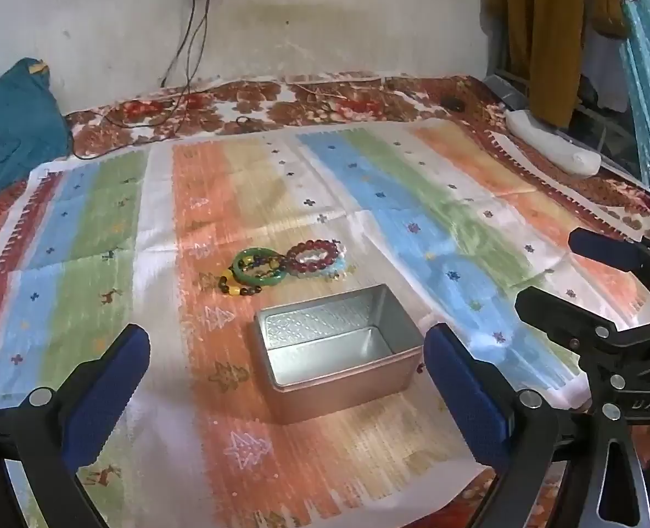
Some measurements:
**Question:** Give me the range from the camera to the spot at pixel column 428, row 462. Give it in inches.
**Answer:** Roughly 9.9 in.

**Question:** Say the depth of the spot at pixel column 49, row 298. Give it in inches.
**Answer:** Around 13.8 in.

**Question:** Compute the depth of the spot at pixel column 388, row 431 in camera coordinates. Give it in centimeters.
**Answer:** Its depth is about 28.4 cm.

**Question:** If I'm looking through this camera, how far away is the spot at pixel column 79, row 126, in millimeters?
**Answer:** Its depth is about 751 mm.

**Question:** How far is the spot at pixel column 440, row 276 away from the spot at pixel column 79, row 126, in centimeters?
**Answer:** About 103.2 cm, straight-line.

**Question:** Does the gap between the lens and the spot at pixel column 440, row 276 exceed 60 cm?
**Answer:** no

